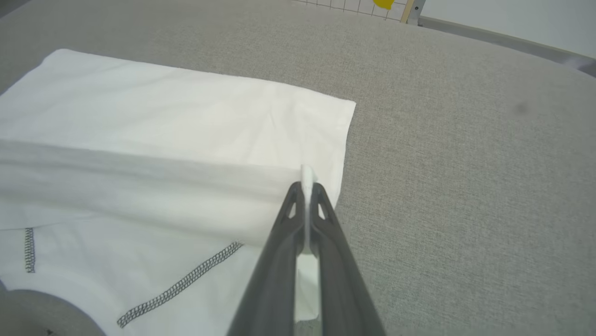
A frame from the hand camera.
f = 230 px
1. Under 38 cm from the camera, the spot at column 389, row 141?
yes
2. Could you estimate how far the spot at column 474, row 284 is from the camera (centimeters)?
17.0 cm
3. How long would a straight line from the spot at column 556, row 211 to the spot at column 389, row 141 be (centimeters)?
15.9 cm
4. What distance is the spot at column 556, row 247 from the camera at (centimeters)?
18.1 cm
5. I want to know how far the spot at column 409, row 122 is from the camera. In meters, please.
0.235 m
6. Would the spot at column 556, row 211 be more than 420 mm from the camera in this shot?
no
